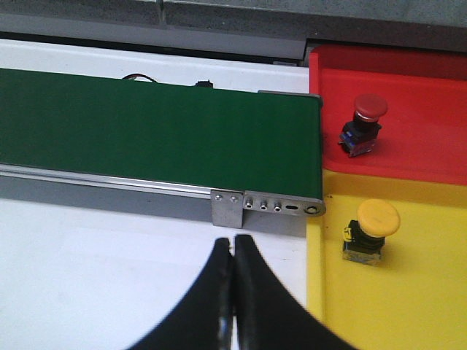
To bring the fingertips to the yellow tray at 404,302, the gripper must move sixteen centimetres right, eighteen centimetres down and nineteen centimetres forward.
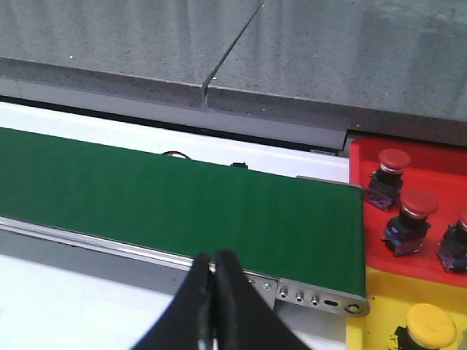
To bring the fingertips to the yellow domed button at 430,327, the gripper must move seventeen centimetres right, fifteen centimetres down and sixteen centimetres forward.
